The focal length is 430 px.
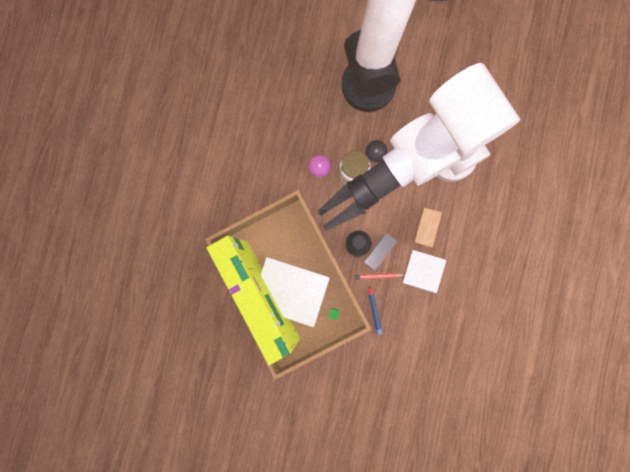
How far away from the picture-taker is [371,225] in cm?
111.9

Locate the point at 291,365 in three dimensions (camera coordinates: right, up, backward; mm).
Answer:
(-58, -318, -1063)

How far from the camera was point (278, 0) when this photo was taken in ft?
3.88

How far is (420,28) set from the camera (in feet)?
3.78

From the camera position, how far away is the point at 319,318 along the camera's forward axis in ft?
3.63

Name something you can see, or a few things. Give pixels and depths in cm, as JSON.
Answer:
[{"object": "ball", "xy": [319, 166], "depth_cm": 108.3}, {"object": "box", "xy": [295, 290], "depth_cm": 104.9}, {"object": "tile", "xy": [424, 271], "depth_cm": 109.5}]

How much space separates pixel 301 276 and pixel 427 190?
1.295 ft

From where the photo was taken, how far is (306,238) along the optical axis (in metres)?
1.12

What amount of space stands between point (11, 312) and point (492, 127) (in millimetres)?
1254

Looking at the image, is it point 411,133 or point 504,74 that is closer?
point 411,133

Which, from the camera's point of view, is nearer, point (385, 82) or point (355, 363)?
point (385, 82)

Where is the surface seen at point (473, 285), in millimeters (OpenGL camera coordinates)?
(400, -125, -1090)

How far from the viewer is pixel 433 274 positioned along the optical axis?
1.09 meters

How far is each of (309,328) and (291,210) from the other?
309 mm

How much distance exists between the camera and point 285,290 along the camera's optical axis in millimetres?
1050

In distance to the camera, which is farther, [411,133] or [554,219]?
[554,219]

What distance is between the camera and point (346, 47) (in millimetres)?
1008

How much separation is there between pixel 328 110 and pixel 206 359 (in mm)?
726
